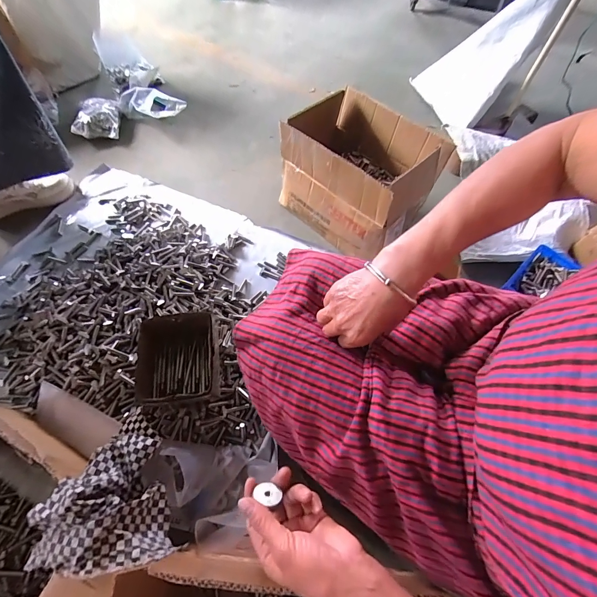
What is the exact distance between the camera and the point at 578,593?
17.2 cm

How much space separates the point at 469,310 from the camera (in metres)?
0.412

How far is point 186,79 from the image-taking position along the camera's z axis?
1312 millimetres

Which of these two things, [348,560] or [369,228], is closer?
[348,560]

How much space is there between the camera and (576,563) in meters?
0.172

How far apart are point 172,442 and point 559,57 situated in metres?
1.586

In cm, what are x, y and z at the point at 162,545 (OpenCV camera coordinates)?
(-19.0, 34.6, 45.4)

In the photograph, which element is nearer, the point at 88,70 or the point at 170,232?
the point at 170,232

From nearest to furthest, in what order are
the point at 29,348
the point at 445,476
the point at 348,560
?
the point at 348,560 < the point at 445,476 < the point at 29,348

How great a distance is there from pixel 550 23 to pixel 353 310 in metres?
1.283

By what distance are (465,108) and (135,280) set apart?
50.21 inches

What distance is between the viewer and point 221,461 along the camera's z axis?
1.929 feet

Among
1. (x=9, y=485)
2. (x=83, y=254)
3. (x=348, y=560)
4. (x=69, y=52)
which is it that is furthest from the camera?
(x=69, y=52)

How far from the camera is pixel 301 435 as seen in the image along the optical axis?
38.2 centimetres

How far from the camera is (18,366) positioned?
27.65 inches

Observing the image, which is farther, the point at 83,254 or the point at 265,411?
the point at 83,254

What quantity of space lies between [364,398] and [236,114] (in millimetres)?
1348

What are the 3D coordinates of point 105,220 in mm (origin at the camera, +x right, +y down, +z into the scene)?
(-559, -226, 935)

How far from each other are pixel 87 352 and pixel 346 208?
25.66 inches

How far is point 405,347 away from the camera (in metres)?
0.401

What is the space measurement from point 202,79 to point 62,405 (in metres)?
1.280

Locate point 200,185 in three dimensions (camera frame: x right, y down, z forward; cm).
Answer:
(-30.8, -35.4, 101.6)

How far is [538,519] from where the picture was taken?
7.59 inches
